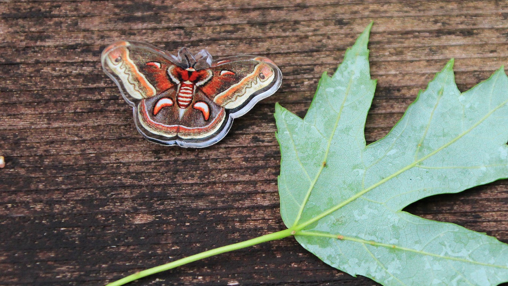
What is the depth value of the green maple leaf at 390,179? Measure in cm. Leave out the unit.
13.1
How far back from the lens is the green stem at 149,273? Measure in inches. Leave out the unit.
5.0
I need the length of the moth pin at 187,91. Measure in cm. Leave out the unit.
4.2
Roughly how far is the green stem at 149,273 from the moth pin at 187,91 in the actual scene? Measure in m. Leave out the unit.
0.045
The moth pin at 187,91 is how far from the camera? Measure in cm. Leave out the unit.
13.1
